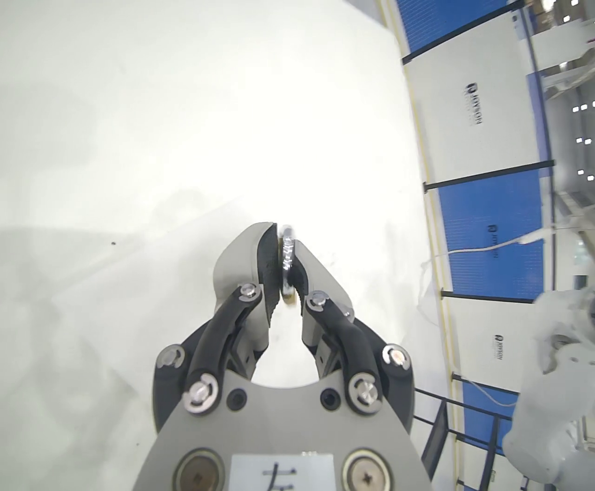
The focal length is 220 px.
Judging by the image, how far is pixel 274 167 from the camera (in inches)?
8.08

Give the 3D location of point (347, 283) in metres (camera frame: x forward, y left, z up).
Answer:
(0.291, -0.077, -0.049)

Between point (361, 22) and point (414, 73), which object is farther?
point (414, 73)

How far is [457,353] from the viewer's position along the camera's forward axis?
339.3 centimetres

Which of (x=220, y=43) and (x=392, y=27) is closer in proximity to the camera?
(x=220, y=43)

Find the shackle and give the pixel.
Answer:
(286, 261)

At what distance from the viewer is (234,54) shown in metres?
0.177

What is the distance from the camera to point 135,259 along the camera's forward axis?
12.9cm

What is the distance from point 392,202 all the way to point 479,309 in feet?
11.826

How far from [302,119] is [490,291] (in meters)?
3.664

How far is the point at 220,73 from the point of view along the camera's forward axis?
6.59 inches

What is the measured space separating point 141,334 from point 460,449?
21.123 feet

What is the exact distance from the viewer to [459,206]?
2.663 m

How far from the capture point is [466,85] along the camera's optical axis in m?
2.176

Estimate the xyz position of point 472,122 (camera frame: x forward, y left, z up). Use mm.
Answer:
(2269, -1983, 1348)

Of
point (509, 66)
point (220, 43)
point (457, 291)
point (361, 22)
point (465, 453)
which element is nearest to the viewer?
point (220, 43)

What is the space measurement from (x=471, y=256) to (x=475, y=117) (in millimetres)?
1645

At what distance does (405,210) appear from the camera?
448 millimetres
